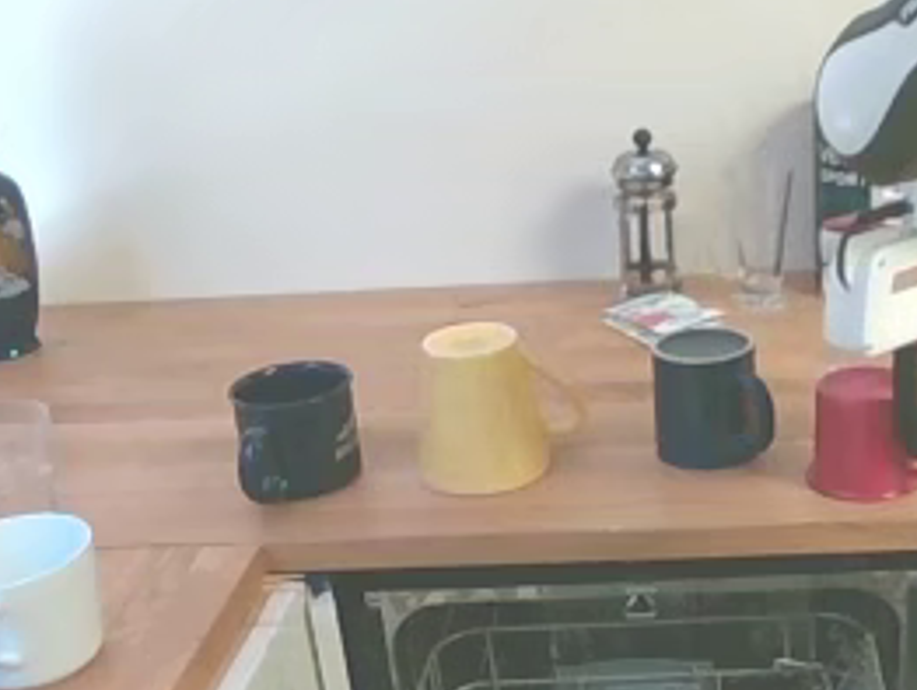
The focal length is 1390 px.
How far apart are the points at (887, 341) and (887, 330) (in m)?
0.007
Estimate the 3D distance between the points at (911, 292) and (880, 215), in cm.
5.9
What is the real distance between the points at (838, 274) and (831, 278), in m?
0.01
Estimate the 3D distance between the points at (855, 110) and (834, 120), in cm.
1.9
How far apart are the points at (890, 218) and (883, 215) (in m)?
0.007
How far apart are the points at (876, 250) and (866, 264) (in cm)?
1.2
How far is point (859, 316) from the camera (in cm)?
91.4
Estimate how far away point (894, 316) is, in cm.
93.4
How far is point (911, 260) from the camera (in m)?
0.93
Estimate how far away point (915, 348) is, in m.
0.97
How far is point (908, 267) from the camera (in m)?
0.94
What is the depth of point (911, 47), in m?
0.76
